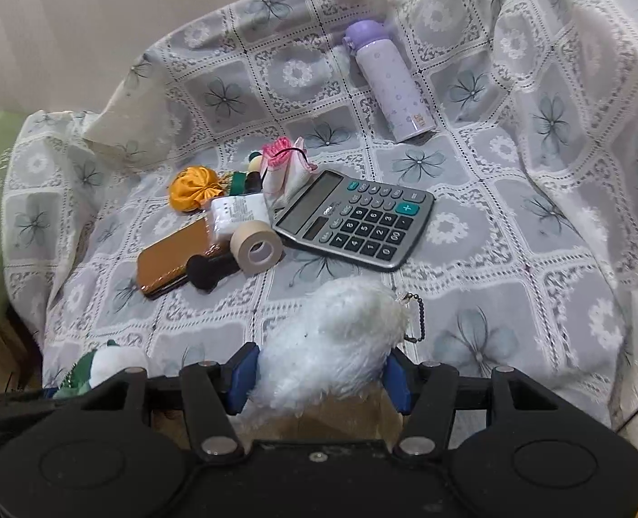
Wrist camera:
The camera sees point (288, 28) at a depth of 41.6 cm.
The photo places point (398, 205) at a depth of 34.2 cm.
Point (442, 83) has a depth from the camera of 42.7 cm.
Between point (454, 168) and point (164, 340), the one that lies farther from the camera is point (454, 168).
